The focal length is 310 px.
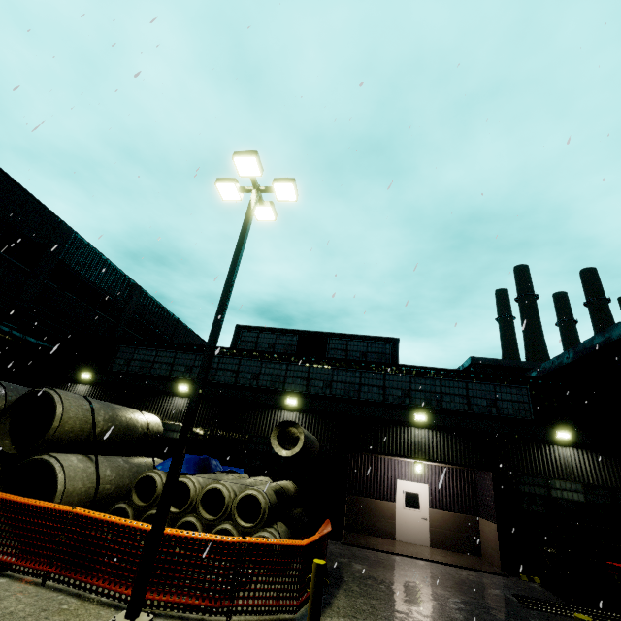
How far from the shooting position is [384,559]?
11.2 m

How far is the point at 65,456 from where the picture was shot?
9.05 meters

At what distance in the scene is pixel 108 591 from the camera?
563 cm

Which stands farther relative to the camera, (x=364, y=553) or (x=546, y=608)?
(x=364, y=553)

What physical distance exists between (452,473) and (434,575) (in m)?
5.73

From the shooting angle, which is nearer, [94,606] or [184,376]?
[94,606]

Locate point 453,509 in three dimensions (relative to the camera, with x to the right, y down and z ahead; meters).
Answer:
(6.67, 9.29, 14.46)

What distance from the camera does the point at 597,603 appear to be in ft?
29.3

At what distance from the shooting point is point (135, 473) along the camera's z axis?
439 inches

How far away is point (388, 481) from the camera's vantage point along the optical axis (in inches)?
602

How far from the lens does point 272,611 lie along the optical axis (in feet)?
19.5

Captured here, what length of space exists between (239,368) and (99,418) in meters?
7.17

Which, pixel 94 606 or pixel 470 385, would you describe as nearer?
pixel 94 606

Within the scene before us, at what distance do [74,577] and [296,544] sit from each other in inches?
165

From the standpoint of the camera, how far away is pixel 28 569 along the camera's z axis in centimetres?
598

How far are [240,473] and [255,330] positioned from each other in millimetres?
9840

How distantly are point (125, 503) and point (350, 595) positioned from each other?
685cm

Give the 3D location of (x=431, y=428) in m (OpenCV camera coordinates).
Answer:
(5.56, 5.43, 14.30)

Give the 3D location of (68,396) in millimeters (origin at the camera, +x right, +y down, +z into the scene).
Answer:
(-7675, 2722, 9844)

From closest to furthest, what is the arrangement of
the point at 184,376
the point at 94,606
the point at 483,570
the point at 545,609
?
the point at 94,606 → the point at 545,609 → the point at 483,570 → the point at 184,376

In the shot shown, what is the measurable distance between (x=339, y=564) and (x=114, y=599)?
6.84 m

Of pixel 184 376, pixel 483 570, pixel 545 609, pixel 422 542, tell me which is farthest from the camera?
pixel 184 376

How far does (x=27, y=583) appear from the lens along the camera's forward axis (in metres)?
5.89
